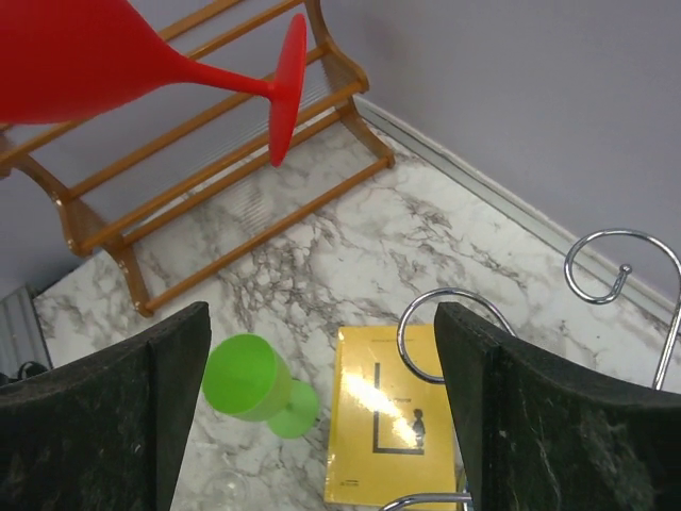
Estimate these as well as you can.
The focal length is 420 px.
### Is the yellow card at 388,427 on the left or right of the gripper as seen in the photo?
Right

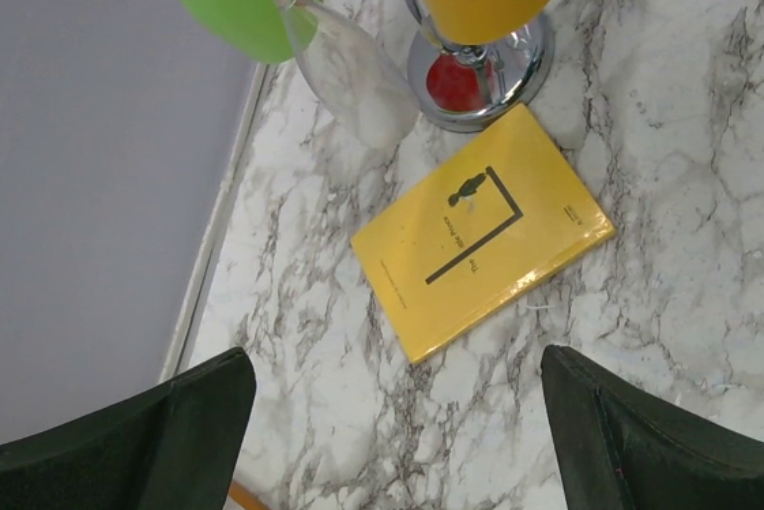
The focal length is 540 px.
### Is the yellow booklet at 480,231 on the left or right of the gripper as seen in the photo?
Right

